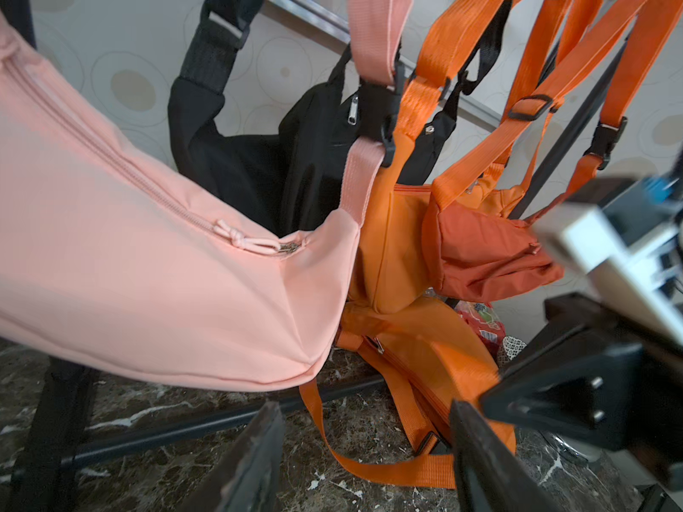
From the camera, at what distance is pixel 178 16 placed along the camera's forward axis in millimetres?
460

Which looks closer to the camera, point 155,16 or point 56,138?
point 56,138

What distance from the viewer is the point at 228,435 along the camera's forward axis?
350mm

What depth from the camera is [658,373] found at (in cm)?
13.8

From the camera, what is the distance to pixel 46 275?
12.8 cm

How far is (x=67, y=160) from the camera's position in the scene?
0.507 ft

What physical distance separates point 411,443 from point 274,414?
0.408 m

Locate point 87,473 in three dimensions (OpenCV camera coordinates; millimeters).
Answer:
(-236, 191, 289)

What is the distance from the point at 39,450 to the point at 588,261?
0.432m

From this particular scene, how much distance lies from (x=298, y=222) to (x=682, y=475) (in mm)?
291

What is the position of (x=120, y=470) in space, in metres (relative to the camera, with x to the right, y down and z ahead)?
(-0.213, 0.195, 0.297)

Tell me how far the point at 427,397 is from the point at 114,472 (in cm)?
36.5

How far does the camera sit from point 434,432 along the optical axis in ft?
1.354

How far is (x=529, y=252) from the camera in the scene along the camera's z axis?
1.362 feet

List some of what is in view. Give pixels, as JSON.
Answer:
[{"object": "floor bag", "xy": [427, 336]}]

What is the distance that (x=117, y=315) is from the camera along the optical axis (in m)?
0.139

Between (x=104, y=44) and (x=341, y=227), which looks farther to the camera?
(x=104, y=44)

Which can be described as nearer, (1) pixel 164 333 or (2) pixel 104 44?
(1) pixel 164 333
